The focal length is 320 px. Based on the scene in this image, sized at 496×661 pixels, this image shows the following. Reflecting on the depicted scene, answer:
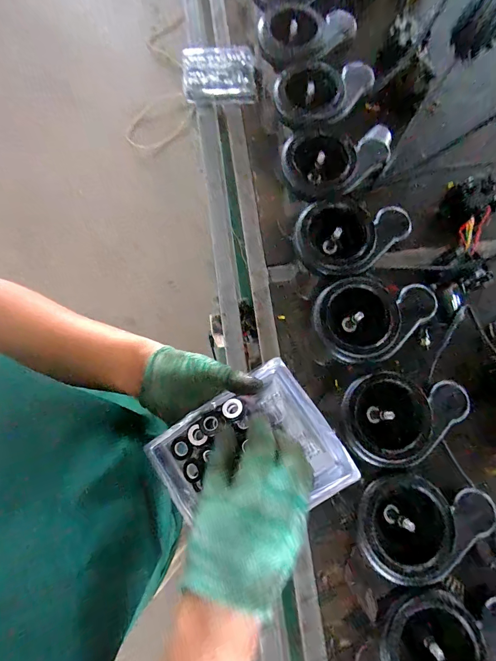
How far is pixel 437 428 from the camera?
40.9 centimetres

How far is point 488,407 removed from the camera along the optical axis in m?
0.586

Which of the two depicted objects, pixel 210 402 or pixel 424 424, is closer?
pixel 210 402

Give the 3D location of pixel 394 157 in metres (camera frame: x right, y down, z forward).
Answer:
(0.355, -0.419, 0.787)

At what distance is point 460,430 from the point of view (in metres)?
0.601

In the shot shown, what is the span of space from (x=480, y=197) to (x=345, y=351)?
488mm

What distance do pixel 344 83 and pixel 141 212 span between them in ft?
3.974

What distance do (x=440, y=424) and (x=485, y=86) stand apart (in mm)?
699

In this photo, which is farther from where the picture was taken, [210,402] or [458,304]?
[458,304]

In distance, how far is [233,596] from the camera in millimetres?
223

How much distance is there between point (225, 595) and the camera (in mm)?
222

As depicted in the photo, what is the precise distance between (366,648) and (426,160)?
2.807 ft

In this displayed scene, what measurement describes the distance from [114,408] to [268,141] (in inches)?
25.98

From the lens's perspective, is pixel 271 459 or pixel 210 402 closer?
pixel 271 459

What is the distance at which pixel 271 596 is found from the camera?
24.1 centimetres

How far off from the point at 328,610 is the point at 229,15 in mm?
1384

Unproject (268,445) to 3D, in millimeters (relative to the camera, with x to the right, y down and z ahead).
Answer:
(17, 97, 273)

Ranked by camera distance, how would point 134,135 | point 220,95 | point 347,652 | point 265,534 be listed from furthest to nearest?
1. point 134,135
2. point 220,95
3. point 347,652
4. point 265,534

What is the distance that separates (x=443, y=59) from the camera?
2.102 ft

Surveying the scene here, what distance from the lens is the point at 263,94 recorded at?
0.710m

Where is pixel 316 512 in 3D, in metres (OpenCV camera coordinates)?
(0.118, 0.315, 0.561)

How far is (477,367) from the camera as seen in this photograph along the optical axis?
608 millimetres

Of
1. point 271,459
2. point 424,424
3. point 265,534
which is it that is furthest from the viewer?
point 424,424
